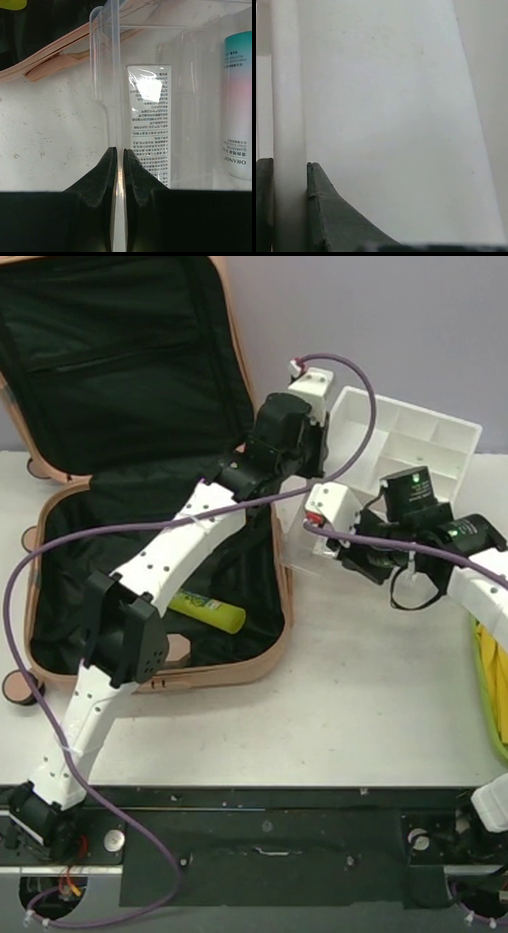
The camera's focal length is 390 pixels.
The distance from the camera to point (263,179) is 112 mm.
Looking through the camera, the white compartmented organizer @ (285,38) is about 107 mm away.
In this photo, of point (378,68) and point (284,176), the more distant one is point (378,68).
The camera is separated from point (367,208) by 161 mm.
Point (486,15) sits 183 mm from the camera.
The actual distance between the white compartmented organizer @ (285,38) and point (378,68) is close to 79 mm.
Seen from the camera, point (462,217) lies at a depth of 172 mm.
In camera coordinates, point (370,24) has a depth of 188 mm.
